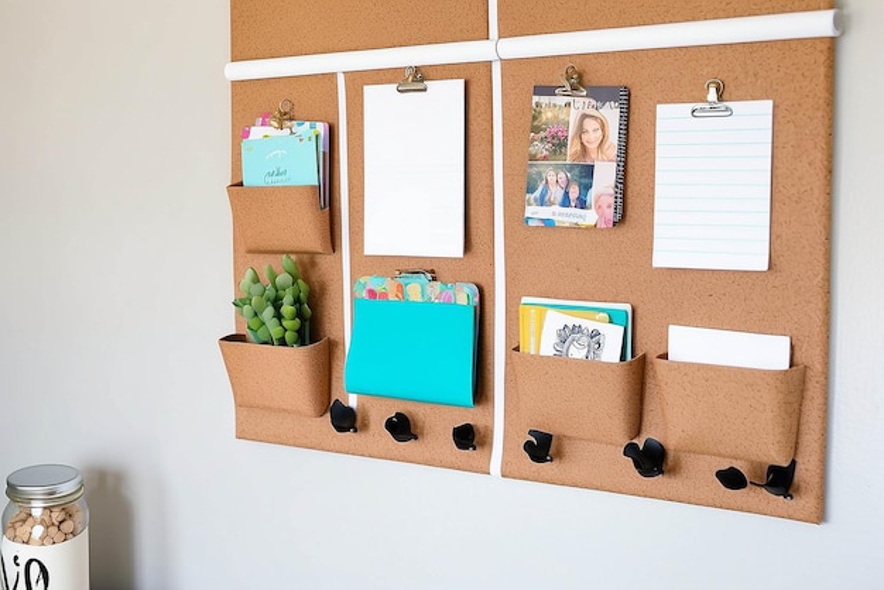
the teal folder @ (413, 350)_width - 0.16 m
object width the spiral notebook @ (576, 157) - 0.11 m
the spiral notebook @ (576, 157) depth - 1.63 m
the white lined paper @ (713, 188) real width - 0.13 m
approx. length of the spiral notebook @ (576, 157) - 0.17 m
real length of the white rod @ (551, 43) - 0.73 m
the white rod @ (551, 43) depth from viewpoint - 1.65 m
